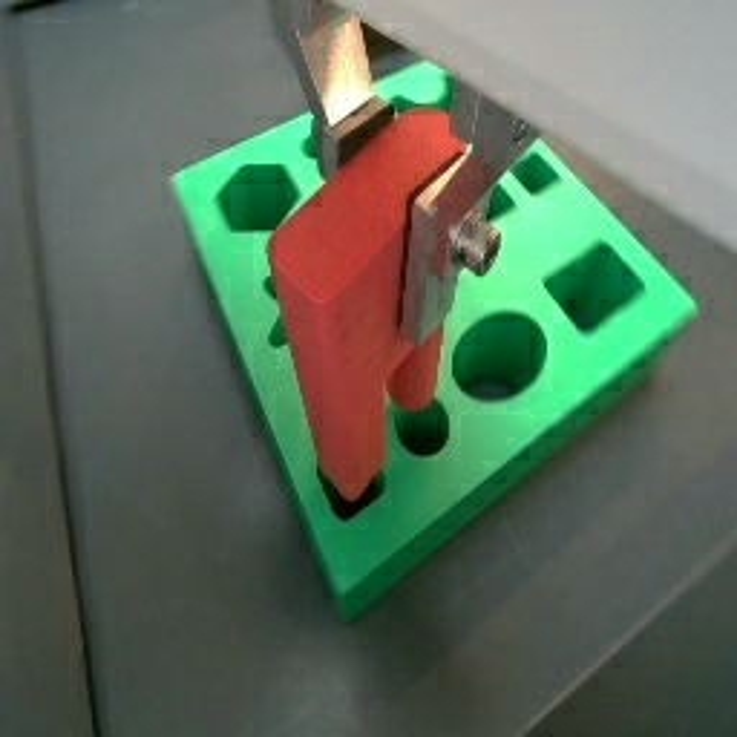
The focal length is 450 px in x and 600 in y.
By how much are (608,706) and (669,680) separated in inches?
1.23

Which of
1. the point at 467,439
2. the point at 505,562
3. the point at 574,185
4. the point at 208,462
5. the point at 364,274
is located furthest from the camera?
the point at 574,185

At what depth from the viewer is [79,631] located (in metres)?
0.218

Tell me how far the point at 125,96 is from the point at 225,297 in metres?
0.271

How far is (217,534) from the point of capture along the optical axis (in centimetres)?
24.5

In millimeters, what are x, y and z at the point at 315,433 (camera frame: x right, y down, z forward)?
(-16, 17, 167)

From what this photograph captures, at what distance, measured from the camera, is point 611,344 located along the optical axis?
238 mm

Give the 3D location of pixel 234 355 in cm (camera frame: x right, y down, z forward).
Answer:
(-8.1, -0.8, 29.3)

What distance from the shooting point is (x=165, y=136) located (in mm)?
389

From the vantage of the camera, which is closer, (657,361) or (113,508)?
(113,508)

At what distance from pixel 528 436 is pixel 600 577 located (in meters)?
0.077

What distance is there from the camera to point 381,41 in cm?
43.6

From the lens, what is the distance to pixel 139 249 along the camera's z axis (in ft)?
1.093

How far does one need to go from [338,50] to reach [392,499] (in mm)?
137

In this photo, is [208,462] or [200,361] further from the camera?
[200,361]

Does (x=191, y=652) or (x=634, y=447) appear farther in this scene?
(x=634, y=447)

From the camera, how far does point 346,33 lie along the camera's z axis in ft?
0.393

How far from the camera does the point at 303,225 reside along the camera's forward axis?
4.64 inches

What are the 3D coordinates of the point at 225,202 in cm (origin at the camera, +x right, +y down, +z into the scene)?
(-8.8, -8.3, 29.5)

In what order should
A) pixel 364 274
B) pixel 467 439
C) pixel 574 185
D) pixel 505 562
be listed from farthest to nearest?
pixel 574 185
pixel 505 562
pixel 467 439
pixel 364 274

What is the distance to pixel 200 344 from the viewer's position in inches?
11.72

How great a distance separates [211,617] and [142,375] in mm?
127

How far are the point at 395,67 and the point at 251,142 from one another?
0.195 m
